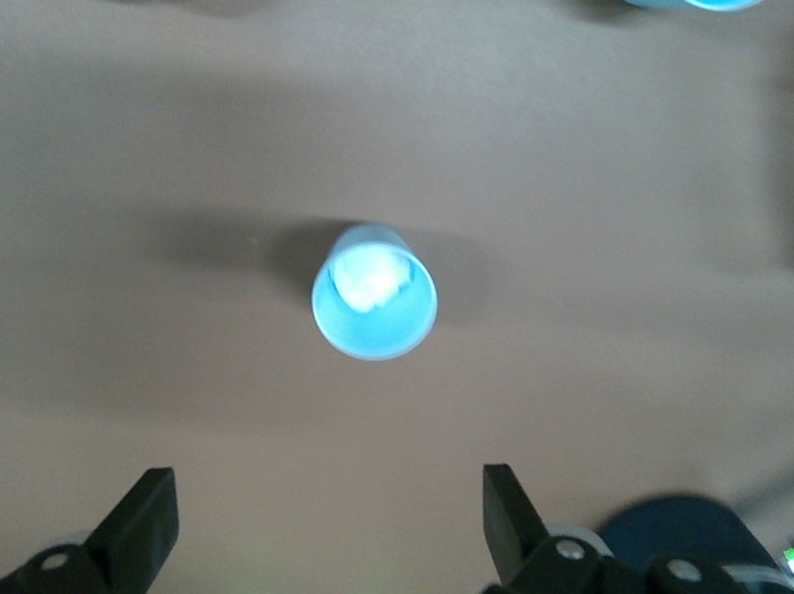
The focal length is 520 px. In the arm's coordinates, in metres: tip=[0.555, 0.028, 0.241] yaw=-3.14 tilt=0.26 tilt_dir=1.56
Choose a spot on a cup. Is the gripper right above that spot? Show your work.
Cup: pixel (372, 292)
Going straight down, the gripper lands at: (347, 253)
Gap right in the picture ≈ 0.018 m
Gap up in the picture ≈ -0.033 m
Picture right, in the arm's axes = (cos(yaw), sin(yaw)) = (cos(-3.14), sin(-3.14)) = (-1.000, -0.002)
Picture up, in the arm's axes = (-sin(yaw), cos(yaw)) = (0.002, -1.000)
Move = gap right × picture right + gap up × picture up = 0.018 × (-1.000, -0.002) + (-0.033) × (0.002, -1.000) = (-0.018, 0.033) m
New position = tip + move = (0.555, 0.028) + (-0.018, 0.033) = (0.537, 0.061) m
Distance to move = √((-0.018)² + 0.033²) = 0.038 m
Lined up (within 0.02 m)? 0.038 ≥ 0.02, so no
